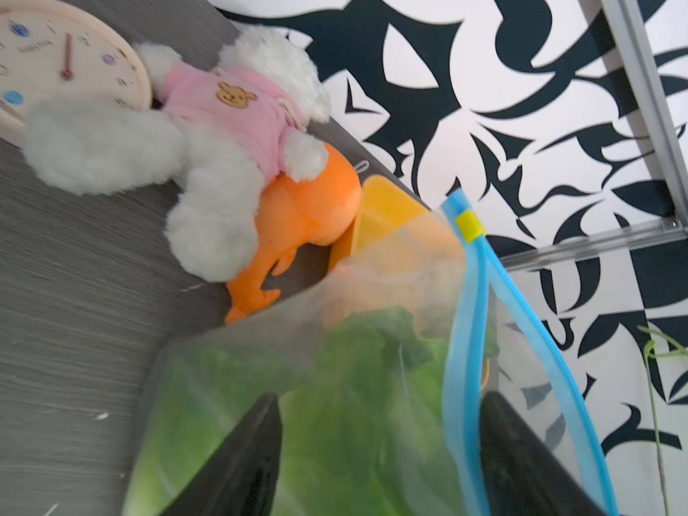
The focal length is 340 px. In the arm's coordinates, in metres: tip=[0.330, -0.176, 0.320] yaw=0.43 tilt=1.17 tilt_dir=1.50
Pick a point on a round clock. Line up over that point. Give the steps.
Round clock: pixel (46, 64)
Going straight down, the gripper lands at: (97, 409)
Offset right in the picture ≈ -0.115 m
Offset up in the picture ≈ 0.236 m
Picture right, in the arm's axes = (cos(yaw), sin(yaw)) = (cos(0.43), sin(0.43)) = (0.909, 0.417)
Picture up, in the arm's axes = (-sin(yaw), cos(yaw)) = (-0.417, 0.909)
Move = offset right · picture right + offset up · picture up = -0.115 · (0.909, 0.417) + 0.236 · (-0.417, 0.909) = (-0.203, 0.167) m
Target = tip + move = (0.330, -0.176) + (-0.203, 0.167) = (0.127, -0.009) m
Distance to move = √((-0.203)² + 0.167²) = 0.263 m
Lined up before the move (within 0.02 m)? 0.263 ≥ 0.02, so no
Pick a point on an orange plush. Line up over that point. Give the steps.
Orange plush: pixel (316, 207)
Going straight down, the gripper lands at: (97, 409)
Offset right in the picture ≈ 0.129 m
Offset up in the picture ≈ 0.190 m
Picture right, in the arm's axes = (cos(yaw), sin(yaw)) = (cos(0.43), sin(0.43)) = (0.909, 0.417)
Picture up, in the arm's axes = (-sin(yaw), cos(yaw)) = (-0.417, 0.909)
Move = offset right · picture right + offset up · picture up = 0.129 · (0.909, 0.417) + 0.190 · (-0.417, 0.909) = (0.038, 0.227) m
Target = tip + move = (0.330, -0.176) + (0.038, 0.227) = (0.368, 0.051) m
Distance to move = √(0.038² + 0.227²) = 0.230 m
Lined up before the move (within 0.02 m)? 0.230 ≥ 0.02, so no
